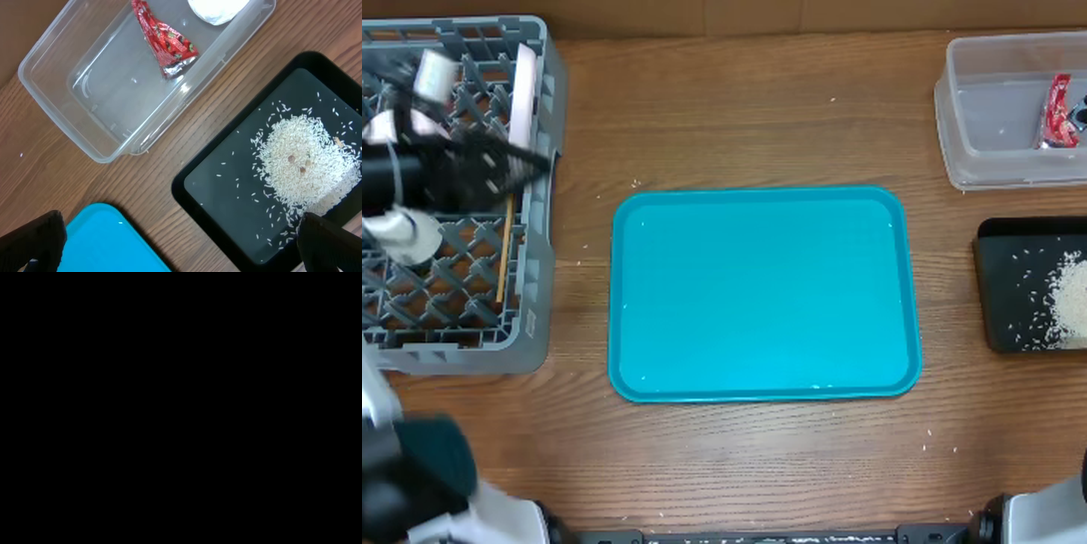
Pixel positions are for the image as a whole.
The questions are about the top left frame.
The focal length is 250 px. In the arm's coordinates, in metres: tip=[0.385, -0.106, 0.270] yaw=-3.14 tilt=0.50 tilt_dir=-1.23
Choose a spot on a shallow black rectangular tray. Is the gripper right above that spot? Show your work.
Shallow black rectangular tray: at (205, 196)
Going straight down, the gripper lands at: (214, 165)
Error right in the image ~ -0.013 m
Error up in the image ~ -0.047 m
Image right, in the arm's axes = (cos(yaw), sin(yaw)) = (cos(-3.14), sin(-3.14)) = (-1.000, -0.002)
Image up, in the arm's axes = (-sin(yaw), cos(yaw)) = (0.002, -1.000)
Move = error right * image right + error up * image up = -0.013 * (-1.000, -0.002) + (-0.047) * (0.002, -1.000) = (0.013, 0.047) m
Goal = tip + move = (0.385, -0.106) + (0.013, 0.047) = (0.398, -0.059) m
Length of the move = sqrt(0.013**2 + 0.047**2) = 0.049 m
Lined up (within 0.02 m)? 0.049 >= 0.02, so no
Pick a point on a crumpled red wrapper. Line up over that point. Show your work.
Crumpled red wrapper: at (163, 45)
Going straight down, the gripper lands at: (214, 165)
Error right in the image ~ -0.075 m
Error up in the image ~ 0.179 m
Image right, in the arm's axes = (cos(yaw), sin(yaw)) = (cos(-3.14), sin(-3.14)) = (-1.000, -0.002)
Image up, in the arm's axes = (-sin(yaw), cos(yaw)) = (0.002, -1.000)
Move = error right * image right + error up * image up = -0.075 * (-1.000, -0.002) + 0.179 * (0.002, -1.000) = (0.075, -0.179) m
Goal = tip + move = (0.385, -0.106) + (0.075, -0.179) = (0.460, -0.285) m
Length of the move = sqrt(0.075**2 + (-0.179)**2) = 0.194 m
Already lined up (within 0.02 m)? 0.194 >= 0.02, so no
